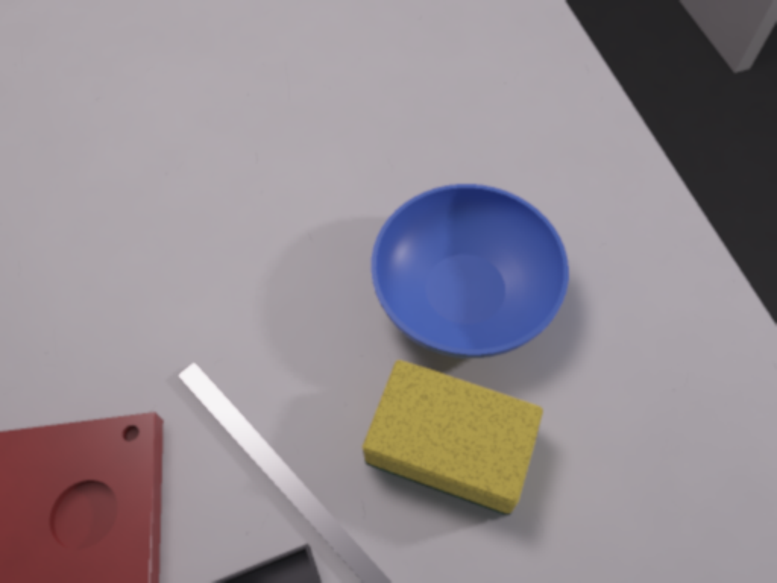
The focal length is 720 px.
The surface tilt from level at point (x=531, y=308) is 36°.
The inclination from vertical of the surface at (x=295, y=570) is 90°.
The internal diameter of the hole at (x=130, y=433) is 1.1 cm.
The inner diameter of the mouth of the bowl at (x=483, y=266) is 12.5 cm.
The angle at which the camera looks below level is 62°.
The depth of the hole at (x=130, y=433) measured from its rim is 0.8 cm.
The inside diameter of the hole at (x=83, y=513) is 4.0 cm.
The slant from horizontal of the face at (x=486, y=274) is 0°.
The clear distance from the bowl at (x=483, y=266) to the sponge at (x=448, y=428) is 1.3 cm.
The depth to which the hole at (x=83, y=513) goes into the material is 0.7 cm.
